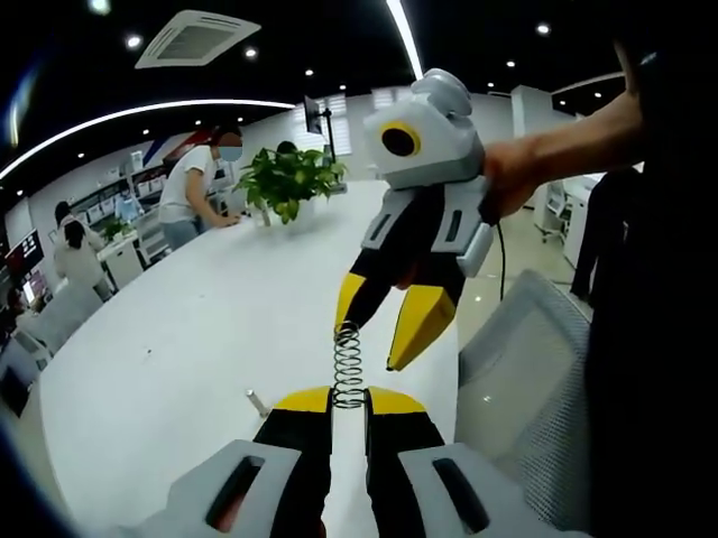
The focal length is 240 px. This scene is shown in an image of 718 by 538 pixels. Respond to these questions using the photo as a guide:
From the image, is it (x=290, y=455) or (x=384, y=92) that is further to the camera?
(x=384, y=92)

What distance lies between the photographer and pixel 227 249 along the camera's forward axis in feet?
2.653

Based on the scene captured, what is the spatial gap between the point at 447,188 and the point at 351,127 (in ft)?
19.672

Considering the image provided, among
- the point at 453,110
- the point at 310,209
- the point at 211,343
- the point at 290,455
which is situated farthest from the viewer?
the point at 310,209

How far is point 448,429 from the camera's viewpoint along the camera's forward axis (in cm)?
22.4

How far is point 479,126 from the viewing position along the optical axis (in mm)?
3833

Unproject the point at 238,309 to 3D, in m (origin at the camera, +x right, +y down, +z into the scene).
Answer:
(-0.252, 0.065, 0.472)

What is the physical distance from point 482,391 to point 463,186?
256 millimetres

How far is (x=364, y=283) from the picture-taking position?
154 millimetres

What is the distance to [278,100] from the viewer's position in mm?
4533

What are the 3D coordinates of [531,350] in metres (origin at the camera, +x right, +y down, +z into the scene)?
(0.202, 0.080, 0.206)

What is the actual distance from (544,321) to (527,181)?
0.150 m

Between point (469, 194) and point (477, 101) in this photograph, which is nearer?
point (469, 194)

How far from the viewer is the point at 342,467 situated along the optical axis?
7.86 inches

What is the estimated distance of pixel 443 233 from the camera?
0.133m

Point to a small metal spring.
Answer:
(348,362)

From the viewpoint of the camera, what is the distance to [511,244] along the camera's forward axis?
2440 millimetres

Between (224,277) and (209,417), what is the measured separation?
1.461 ft
